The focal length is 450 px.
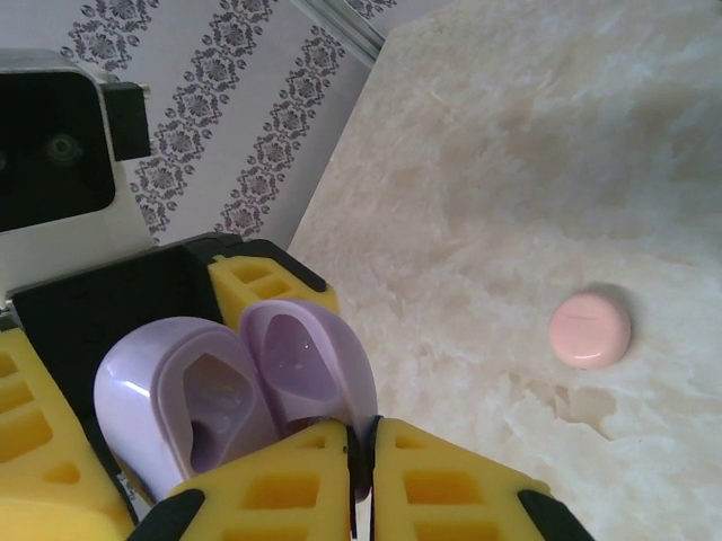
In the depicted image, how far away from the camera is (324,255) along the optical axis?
60.9 centimetres

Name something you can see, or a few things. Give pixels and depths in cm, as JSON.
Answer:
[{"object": "purple charging case", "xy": [192, 395], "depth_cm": 7.7}]

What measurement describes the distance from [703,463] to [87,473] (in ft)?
0.889

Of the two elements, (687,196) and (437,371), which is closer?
(687,196)

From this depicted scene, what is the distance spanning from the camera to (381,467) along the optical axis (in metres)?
0.070

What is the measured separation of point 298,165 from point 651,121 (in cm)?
54.2

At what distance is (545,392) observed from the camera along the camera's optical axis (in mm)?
299

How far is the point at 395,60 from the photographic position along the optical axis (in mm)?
668

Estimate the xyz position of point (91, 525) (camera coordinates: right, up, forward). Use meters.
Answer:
(-0.050, -0.046, 0.081)

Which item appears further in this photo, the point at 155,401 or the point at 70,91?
the point at 70,91

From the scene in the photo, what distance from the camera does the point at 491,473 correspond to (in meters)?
0.067

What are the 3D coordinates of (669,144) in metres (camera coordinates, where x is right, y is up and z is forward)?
(0.209, 0.088, 0.297)

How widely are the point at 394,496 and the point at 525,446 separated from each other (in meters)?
0.270

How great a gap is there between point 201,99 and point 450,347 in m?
0.526

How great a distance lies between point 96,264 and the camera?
14.3cm

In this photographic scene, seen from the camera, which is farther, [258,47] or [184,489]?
[258,47]

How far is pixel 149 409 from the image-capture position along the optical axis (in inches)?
2.69

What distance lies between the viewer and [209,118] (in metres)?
0.663
